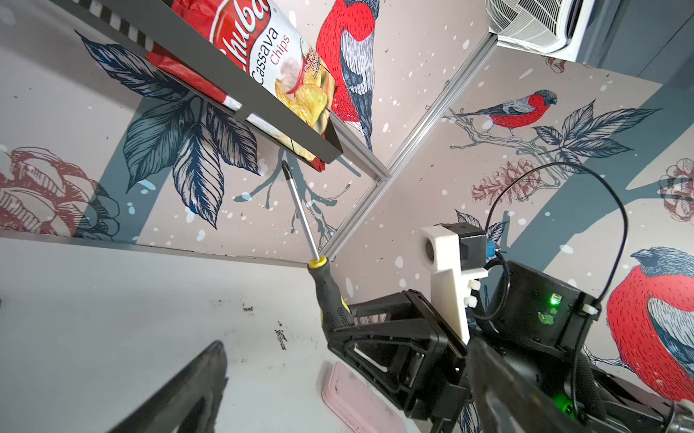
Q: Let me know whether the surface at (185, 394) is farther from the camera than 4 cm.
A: Yes
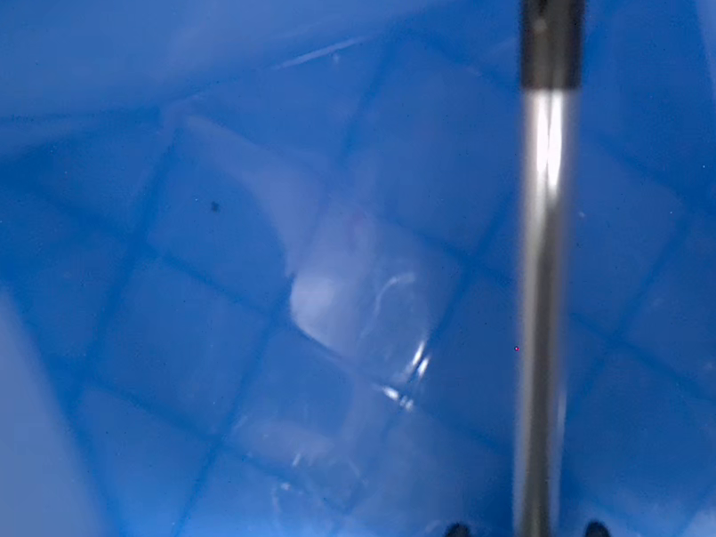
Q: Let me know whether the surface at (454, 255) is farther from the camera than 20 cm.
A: No
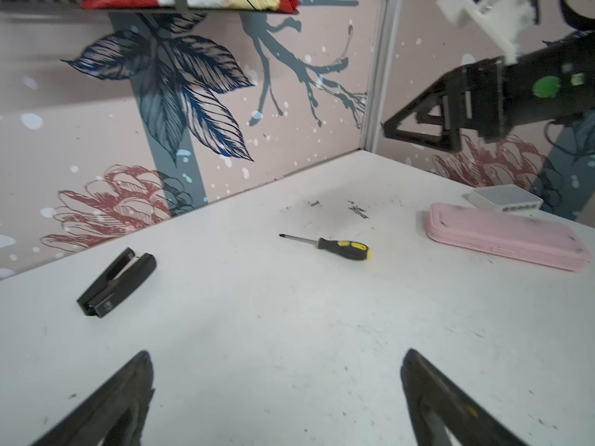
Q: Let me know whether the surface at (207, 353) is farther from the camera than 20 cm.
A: Yes
